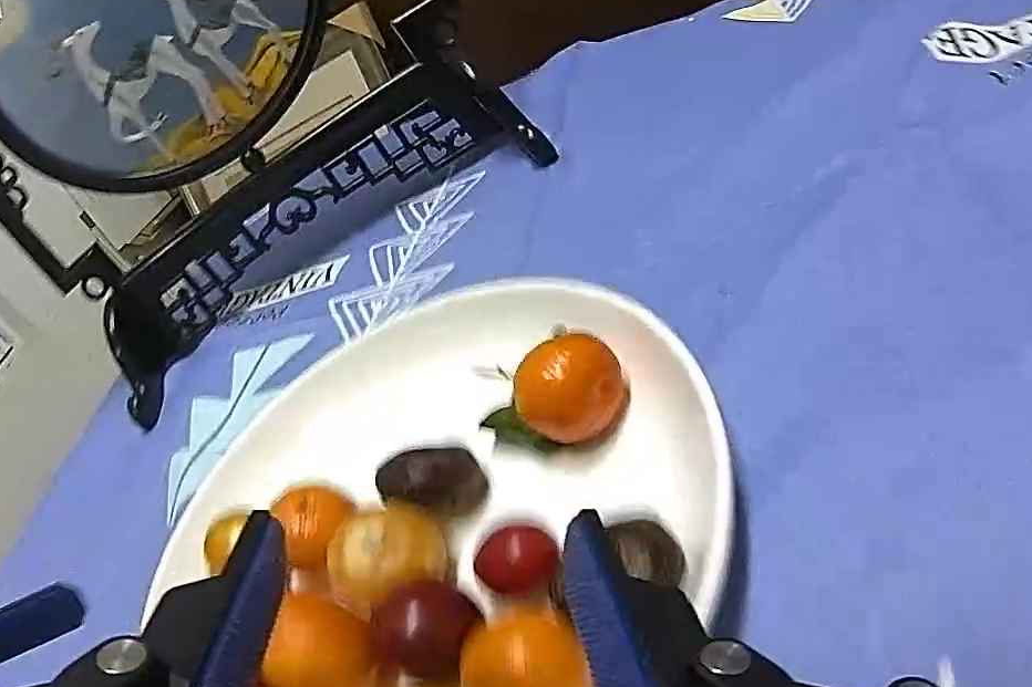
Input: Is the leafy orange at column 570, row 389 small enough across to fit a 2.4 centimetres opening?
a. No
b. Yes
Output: a.
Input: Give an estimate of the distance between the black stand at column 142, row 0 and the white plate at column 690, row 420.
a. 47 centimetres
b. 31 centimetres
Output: a.
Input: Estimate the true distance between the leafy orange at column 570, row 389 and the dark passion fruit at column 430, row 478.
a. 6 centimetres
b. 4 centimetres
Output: a.
